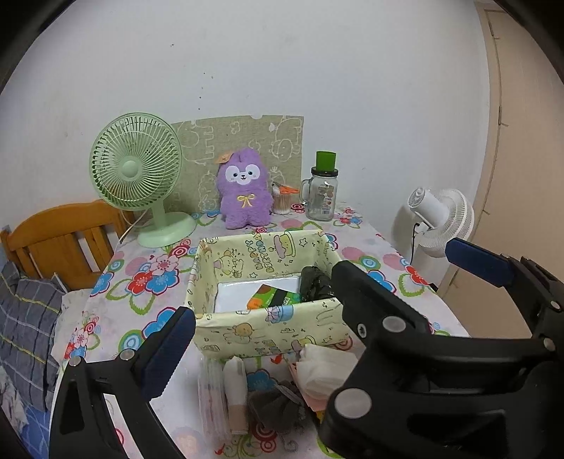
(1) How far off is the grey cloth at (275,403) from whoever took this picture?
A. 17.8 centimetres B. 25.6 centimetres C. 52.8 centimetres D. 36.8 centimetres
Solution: A
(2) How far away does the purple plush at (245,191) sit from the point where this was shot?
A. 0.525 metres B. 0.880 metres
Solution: A
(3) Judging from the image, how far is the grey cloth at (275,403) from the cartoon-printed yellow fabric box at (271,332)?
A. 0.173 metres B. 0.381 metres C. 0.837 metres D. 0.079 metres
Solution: D
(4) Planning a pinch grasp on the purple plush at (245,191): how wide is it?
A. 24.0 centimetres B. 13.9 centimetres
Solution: B
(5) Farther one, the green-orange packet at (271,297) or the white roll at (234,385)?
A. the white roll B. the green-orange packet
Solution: B
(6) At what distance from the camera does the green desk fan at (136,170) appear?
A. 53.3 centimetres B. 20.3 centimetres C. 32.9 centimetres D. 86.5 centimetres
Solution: C
